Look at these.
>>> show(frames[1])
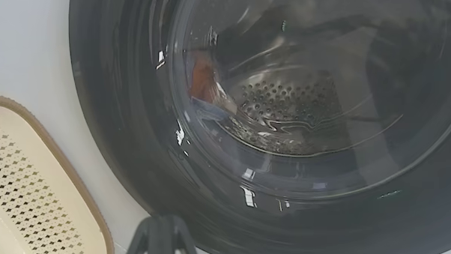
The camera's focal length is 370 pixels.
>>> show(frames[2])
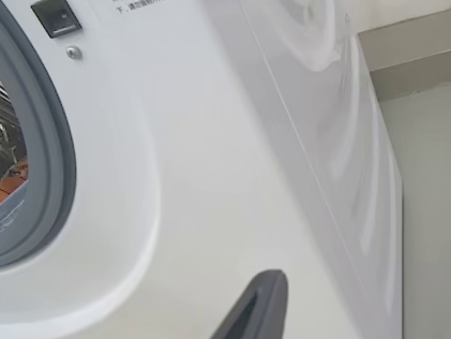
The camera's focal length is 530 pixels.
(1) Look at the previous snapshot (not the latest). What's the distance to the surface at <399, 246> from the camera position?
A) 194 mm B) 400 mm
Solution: B
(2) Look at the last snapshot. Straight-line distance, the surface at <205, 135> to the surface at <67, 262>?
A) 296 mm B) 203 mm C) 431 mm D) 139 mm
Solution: B
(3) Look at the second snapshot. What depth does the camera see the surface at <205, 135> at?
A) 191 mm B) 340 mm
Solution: B
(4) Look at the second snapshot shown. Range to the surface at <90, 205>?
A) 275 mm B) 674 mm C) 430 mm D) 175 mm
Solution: C
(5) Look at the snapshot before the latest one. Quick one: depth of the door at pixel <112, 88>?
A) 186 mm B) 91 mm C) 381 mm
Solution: C
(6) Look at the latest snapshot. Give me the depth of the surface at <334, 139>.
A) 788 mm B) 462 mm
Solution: B
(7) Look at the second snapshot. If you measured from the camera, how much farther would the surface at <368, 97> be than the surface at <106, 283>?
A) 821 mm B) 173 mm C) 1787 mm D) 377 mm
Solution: B
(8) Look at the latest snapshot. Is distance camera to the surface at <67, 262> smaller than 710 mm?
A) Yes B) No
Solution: A
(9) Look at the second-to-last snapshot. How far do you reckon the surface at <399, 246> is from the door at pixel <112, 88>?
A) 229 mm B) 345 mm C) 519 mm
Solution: B
